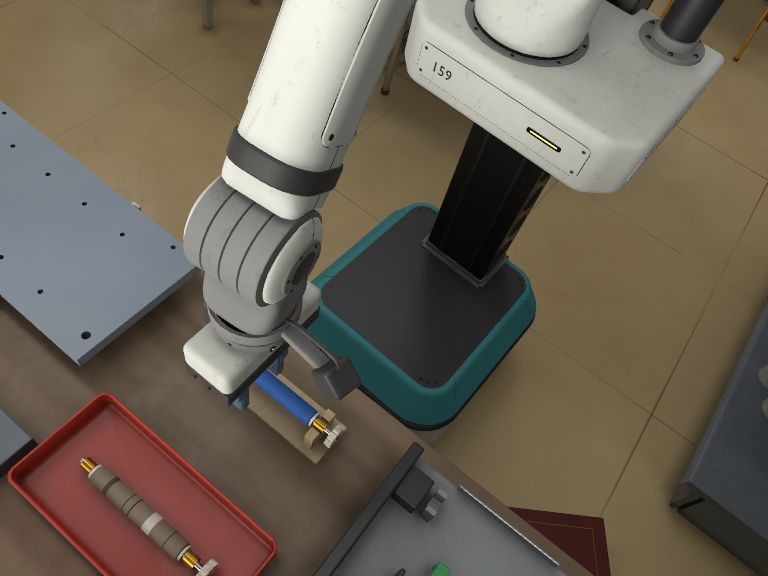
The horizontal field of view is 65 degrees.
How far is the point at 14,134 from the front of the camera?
703 millimetres

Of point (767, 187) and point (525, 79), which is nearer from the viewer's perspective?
point (525, 79)

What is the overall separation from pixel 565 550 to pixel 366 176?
1.185 m

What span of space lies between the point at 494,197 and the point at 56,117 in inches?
54.47

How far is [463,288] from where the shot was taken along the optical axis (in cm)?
140.2

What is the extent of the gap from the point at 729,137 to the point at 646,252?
31.30 inches

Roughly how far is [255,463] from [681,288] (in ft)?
5.458

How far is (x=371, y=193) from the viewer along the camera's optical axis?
187.1cm

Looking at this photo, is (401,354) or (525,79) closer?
(525,79)

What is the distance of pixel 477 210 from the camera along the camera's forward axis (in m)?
1.265

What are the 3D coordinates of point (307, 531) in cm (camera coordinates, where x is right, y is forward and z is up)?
(-7.4, 58.3, -23.4)

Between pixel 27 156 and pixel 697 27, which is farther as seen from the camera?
pixel 697 27

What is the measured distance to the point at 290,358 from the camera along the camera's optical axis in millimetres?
677

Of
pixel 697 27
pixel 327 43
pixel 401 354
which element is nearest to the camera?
pixel 327 43

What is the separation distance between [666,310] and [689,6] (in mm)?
1251

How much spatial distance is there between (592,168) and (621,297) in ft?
3.983

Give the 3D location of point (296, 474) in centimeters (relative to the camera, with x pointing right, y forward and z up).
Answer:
(-8.8, 61.0, -18.8)

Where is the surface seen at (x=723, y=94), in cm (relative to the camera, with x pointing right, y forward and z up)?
(139.9, 249.8, 79.7)

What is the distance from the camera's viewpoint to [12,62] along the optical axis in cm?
190.3

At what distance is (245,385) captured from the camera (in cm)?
48.2

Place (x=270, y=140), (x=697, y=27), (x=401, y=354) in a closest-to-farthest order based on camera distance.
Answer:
(x=270, y=140)
(x=697, y=27)
(x=401, y=354)

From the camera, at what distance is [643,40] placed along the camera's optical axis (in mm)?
795

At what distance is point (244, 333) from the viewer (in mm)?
432
